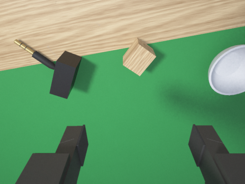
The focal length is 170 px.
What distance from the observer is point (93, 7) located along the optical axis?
9.13 inches

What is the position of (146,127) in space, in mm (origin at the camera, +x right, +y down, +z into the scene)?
(50, 73, 350)

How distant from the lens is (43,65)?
278mm

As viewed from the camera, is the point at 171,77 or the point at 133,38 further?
the point at 171,77

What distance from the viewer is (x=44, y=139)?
371 mm

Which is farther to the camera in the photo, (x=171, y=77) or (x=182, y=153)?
(x=182, y=153)

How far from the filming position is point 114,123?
34.4 cm

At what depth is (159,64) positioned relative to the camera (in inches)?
10.86

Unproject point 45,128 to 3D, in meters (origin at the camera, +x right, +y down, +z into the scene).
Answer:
(-0.159, 0.075, 0.353)

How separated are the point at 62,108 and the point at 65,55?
0.380 feet

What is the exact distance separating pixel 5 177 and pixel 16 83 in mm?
309

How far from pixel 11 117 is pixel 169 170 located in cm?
37.6

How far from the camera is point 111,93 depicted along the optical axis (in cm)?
30.6

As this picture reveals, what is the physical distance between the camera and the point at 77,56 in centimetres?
26.5

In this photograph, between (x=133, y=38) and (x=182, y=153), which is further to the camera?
(x=182, y=153)

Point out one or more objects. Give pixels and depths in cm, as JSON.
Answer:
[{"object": "block", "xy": [138, 57], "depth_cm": 23.4}, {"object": "plug", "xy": [37, 55], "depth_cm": 25.8}, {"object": "bowl", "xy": [228, 71], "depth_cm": 27.8}]

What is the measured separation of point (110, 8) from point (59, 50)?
99mm

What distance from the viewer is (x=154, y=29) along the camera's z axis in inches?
9.70
